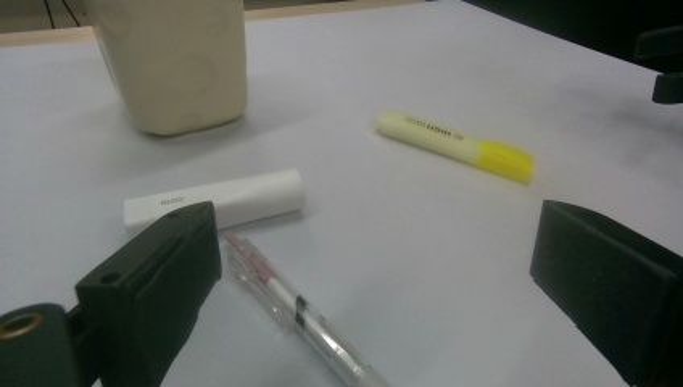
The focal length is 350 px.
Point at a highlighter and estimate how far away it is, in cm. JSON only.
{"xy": [493, 157], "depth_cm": 25.4}
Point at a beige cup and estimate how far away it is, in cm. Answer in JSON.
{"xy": [171, 41], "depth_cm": 20.5}
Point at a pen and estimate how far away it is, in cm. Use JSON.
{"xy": [287, 305], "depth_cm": 16.1}
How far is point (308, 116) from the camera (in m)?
0.285
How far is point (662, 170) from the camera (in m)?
0.295
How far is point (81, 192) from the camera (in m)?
0.198
